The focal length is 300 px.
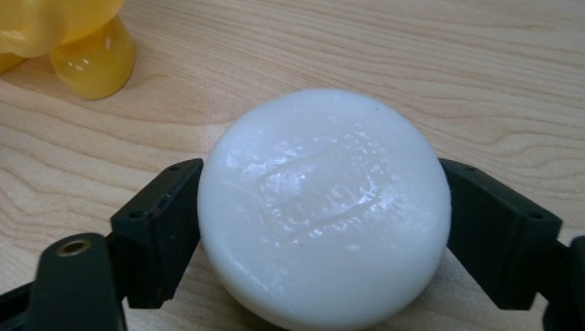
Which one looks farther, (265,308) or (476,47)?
(476,47)

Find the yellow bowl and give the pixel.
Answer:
(76, 42)

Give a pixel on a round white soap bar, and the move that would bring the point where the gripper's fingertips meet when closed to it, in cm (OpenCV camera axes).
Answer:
[324,207], offset (-0.1, 0.3, -4.2)

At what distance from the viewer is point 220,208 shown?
7.3 cm

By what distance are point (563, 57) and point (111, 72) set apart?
205 mm

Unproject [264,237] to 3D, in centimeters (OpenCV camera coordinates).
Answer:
(-0.6, 1.7, 6.8)

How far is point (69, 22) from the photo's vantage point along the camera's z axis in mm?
100

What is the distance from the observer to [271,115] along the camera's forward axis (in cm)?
8.3

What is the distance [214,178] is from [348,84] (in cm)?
8.3

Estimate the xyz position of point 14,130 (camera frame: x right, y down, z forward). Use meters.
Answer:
(-0.117, -0.015, 0.125)

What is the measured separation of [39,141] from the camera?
0.122m

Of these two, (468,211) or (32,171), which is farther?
(32,171)

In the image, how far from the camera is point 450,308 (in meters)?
0.094

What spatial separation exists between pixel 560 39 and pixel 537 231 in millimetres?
138

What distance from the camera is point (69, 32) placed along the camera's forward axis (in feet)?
0.336

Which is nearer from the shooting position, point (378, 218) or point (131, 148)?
point (378, 218)

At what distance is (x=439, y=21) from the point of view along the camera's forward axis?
15.2cm

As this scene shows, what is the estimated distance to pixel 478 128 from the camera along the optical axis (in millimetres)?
122
